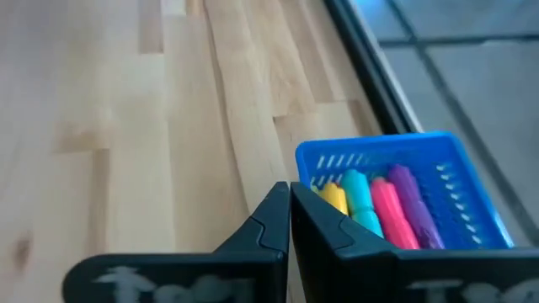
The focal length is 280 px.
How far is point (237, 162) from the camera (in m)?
0.213
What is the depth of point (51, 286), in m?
0.162
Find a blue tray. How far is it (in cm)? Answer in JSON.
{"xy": [472, 182], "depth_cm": 15.9}
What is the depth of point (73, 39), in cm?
24.7
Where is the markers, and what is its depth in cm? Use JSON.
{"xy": [383, 206], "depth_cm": 17.0}
